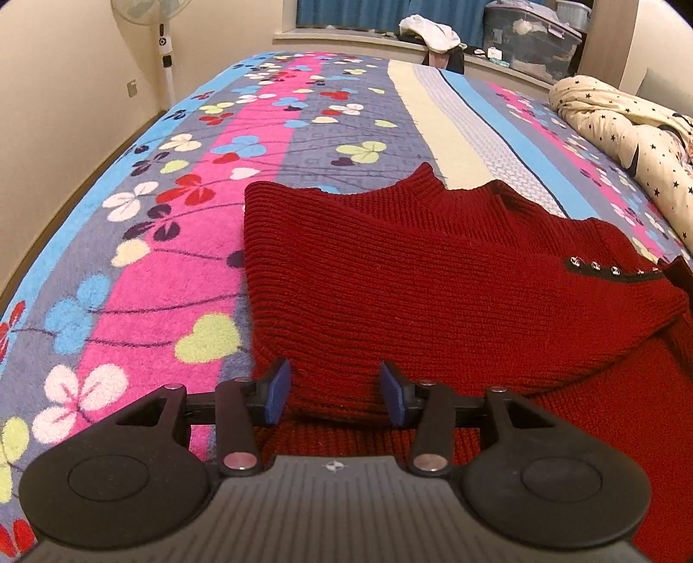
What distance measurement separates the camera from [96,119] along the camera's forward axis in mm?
1036

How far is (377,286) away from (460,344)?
0.061 meters

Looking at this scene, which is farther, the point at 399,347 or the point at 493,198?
the point at 493,198

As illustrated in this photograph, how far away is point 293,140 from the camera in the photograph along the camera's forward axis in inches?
16.10

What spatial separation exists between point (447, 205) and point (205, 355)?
25.6 cm

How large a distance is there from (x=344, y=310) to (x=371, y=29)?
2.420 m

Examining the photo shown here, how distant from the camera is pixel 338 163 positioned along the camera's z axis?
37.0 centimetres

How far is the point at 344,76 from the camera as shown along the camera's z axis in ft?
2.380

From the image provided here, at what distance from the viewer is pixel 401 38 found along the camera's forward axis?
141.8cm

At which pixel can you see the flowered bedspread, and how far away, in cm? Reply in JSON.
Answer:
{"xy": [182, 242], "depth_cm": 25.5}

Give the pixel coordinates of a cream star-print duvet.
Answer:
(624, 126)

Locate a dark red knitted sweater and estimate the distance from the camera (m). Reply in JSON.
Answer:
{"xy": [433, 285], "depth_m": 0.203}

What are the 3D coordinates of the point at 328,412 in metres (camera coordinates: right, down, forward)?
(-0.005, 0.059, 0.148)

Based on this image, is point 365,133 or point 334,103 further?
point 334,103

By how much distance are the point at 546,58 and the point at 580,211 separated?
1877 mm

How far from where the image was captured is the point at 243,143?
0.394m

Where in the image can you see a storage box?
(532, 39)

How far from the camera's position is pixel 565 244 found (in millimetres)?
279

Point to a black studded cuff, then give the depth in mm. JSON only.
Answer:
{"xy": [614, 272], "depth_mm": 249}

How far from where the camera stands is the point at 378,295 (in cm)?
19.4

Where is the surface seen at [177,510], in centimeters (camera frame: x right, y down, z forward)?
(-2.8, 3.9, 4.1)

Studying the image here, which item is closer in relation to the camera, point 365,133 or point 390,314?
point 390,314

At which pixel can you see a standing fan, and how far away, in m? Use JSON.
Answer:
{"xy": [162, 43], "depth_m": 1.096}
